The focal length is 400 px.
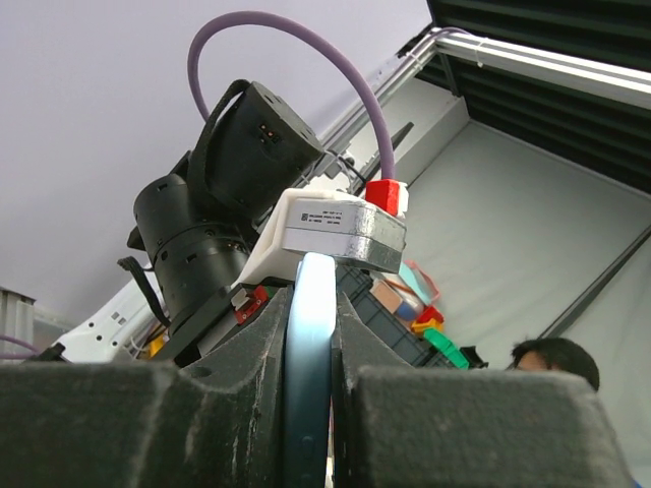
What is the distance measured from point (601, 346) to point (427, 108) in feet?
6.280

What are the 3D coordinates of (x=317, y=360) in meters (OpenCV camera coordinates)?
(-0.002, 0.027, 0.096)

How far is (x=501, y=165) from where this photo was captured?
272.7cm

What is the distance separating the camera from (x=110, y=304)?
478 millimetres

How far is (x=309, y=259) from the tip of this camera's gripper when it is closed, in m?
0.025

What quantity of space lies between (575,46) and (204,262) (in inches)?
87.87

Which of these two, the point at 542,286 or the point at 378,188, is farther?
the point at 542,286

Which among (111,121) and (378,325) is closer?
(111,121)

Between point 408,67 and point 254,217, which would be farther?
point 408,67

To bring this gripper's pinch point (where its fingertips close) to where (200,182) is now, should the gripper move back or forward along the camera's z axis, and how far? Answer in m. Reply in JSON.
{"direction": "forward", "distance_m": 0.072}

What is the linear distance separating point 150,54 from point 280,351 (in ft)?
2.094

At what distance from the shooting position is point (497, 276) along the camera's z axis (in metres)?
2.394

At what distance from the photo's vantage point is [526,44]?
2.070m

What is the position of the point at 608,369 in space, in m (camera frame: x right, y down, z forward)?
(1.378, 0.593, 1.933)

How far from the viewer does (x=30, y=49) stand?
0.519 m

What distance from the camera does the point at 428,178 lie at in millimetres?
2978

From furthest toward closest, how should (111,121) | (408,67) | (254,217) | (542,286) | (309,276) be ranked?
(542,286), (408,67), (111,121), (254,217), (309,276)

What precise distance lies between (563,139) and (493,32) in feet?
2.468

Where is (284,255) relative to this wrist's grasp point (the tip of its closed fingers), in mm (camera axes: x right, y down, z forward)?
(-11, -16, 13)

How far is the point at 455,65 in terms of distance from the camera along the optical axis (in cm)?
266.0

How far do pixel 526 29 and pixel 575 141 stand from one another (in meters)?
0.718

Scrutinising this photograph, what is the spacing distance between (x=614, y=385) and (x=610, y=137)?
125.4cm

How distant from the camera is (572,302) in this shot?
2.139m

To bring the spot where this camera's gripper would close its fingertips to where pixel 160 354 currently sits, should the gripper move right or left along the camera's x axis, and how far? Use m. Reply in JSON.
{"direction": "left", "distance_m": 0.072}

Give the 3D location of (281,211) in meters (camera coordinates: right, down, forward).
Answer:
(-0.019, -0.015, 0.163)

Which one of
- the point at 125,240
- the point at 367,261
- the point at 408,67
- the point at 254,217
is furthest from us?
the point at 408,67

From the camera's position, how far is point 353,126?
0.817 meters
